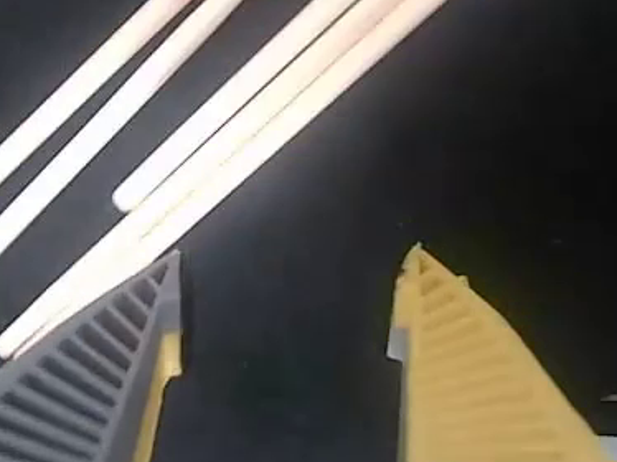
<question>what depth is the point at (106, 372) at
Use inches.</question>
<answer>4.0 inches</answer>
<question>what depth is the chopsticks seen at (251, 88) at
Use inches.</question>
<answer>6.1 inches</answer>
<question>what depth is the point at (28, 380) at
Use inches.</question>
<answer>3.8 inches</answer>
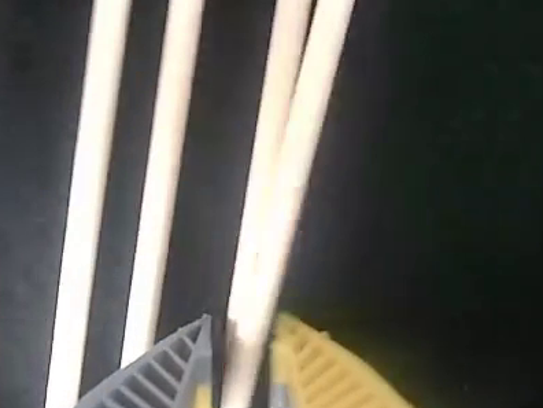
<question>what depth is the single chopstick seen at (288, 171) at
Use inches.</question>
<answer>4.6 inches</answer>
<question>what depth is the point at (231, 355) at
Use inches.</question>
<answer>5.1 inches</answer>
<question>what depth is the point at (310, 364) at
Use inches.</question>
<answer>4.5 inches</answer>
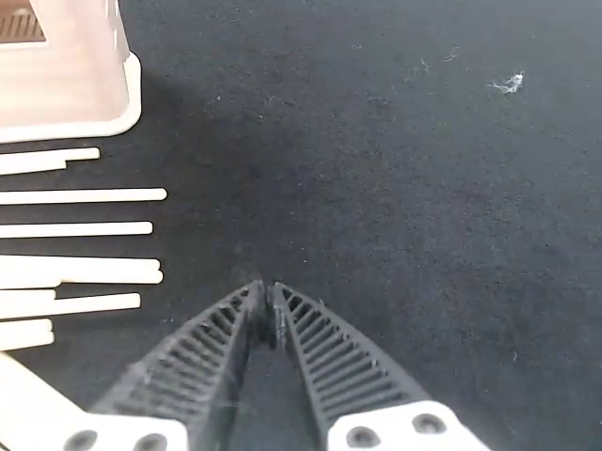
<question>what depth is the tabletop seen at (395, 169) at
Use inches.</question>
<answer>9.1 inches</answer>
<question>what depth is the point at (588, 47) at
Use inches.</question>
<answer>11.6 inches</answer>
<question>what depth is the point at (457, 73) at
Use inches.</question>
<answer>10.5 inches</answer>
